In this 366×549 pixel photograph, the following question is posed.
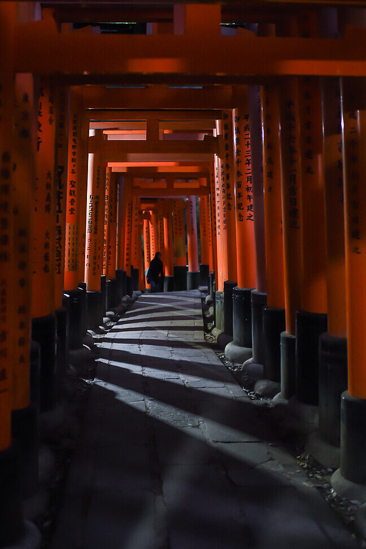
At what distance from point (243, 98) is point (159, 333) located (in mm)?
4321

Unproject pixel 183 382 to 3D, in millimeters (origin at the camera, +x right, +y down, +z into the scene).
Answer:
(3, 1172, 5883)

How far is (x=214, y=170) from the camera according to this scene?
35.0ft

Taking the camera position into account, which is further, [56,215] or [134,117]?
[134,117]

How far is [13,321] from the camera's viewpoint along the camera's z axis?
3.09 meters

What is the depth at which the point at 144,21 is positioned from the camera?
5.35 meters

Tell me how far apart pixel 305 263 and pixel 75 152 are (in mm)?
4168

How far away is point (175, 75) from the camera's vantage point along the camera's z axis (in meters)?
2.72

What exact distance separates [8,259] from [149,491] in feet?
5.46

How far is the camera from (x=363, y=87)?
309cm

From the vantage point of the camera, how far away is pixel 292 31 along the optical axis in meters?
4.66

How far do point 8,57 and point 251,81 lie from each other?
4.75 feet

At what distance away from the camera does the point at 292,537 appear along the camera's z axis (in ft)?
9.03

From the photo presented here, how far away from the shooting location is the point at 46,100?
15.2 ft

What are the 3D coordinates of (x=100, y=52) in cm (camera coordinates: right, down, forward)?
(-40, -108, 265)

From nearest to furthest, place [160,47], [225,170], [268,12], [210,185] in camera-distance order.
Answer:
[160,47] < [268,12] < [225,170] < [210,185]

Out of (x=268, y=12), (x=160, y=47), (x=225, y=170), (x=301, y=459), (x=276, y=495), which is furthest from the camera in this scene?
(x=225, y=170)

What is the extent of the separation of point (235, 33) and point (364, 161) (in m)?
3.41

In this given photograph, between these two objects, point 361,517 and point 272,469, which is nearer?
point 361,517

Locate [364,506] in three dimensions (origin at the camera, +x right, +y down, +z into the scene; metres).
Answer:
(0.97, 1.24, 2.88)

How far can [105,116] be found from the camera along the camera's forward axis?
8.82 metres

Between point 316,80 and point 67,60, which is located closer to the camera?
point 67,60

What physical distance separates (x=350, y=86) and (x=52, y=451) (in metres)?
3.18
